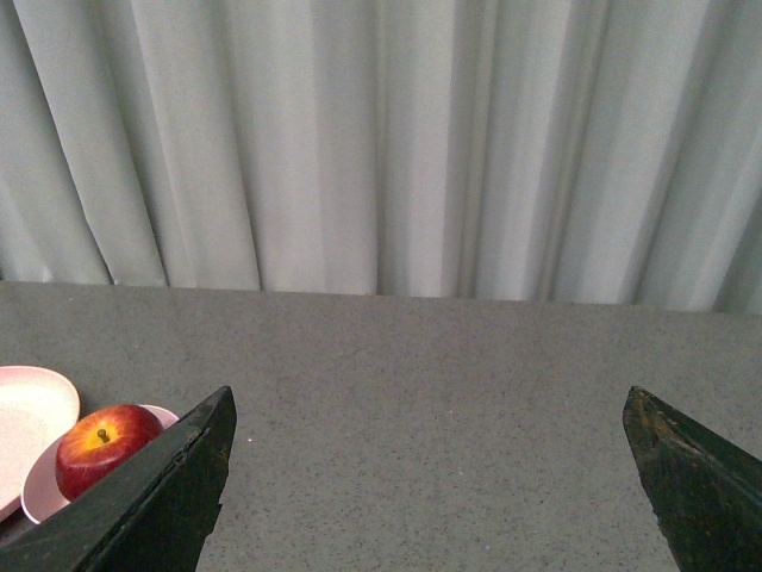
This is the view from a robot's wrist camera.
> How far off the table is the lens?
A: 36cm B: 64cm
A
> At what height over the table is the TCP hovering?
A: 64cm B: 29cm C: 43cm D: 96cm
B
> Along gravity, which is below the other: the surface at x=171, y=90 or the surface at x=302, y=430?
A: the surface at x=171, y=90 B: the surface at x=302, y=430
B
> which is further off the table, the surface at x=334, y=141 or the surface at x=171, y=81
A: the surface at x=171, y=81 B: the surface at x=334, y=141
A
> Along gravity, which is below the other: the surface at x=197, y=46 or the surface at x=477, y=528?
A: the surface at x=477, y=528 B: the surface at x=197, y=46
A
